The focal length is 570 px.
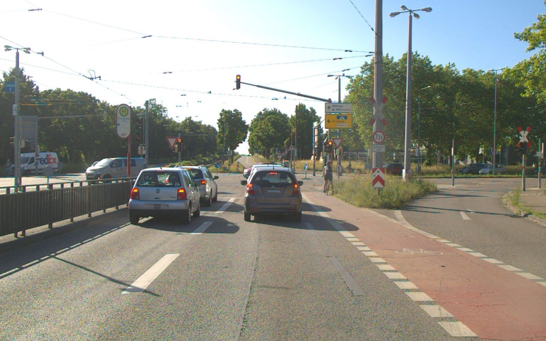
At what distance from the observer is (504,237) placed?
43.8 ft

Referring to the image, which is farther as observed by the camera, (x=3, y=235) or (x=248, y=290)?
(x=3, y=235)

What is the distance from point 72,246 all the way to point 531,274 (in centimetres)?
811

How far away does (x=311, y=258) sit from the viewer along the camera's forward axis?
9891 mm

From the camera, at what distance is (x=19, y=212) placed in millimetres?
11221

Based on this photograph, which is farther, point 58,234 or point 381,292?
point 58,234

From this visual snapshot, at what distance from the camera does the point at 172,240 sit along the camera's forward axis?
1195 centimetres

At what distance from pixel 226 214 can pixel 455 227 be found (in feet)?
23.1

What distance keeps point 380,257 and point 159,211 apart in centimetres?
698

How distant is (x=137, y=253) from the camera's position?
10.1 metres

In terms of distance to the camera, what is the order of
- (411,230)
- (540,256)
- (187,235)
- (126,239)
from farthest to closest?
(411,230), (187,235), (126,239), (540,256)

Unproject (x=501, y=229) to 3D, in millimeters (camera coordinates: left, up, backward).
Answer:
(-6166, -1508, -15326)

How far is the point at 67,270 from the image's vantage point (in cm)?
840

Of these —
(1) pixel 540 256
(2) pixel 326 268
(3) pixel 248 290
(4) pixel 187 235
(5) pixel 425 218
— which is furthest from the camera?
(5) pixel 425 218

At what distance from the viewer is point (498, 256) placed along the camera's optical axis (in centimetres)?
1036

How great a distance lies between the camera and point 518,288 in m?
7.50

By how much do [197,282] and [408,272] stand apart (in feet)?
10.5

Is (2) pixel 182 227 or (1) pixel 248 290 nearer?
(1) pixel 248 290

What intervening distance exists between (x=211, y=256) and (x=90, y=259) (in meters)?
1.98

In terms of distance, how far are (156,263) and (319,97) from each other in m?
32.3

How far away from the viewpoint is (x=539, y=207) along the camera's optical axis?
72.7ft

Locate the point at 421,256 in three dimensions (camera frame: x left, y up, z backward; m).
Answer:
(-2.63, -1.46, -10.09)

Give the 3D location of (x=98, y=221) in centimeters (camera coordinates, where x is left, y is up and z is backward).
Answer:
(459, -130, -1517)
